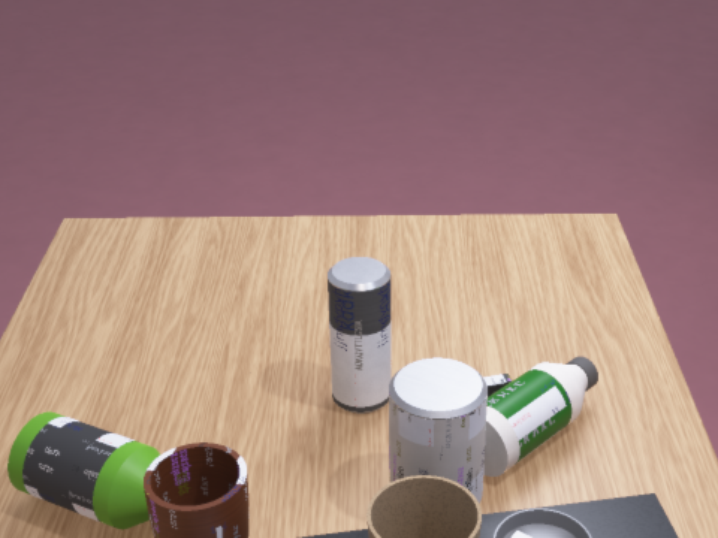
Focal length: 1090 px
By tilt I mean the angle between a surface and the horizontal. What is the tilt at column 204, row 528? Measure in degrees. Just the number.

89

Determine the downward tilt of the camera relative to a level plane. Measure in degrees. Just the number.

30

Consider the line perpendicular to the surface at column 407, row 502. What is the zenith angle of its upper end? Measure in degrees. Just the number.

87

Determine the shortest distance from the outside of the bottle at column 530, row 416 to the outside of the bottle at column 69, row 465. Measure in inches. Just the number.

8

